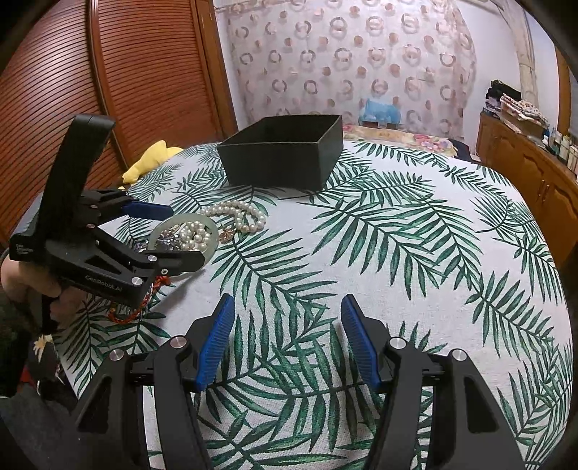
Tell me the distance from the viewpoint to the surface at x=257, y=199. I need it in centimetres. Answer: 24.4 centimetres
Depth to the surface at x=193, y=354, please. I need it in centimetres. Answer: 7.1 centimetres
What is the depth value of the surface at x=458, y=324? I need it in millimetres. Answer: 109 millimetres
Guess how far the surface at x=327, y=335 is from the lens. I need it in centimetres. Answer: 12.7 centimetres
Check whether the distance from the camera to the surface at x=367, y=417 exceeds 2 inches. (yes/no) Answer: yes
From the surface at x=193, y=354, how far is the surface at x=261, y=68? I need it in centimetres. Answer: 241.8 centimetres
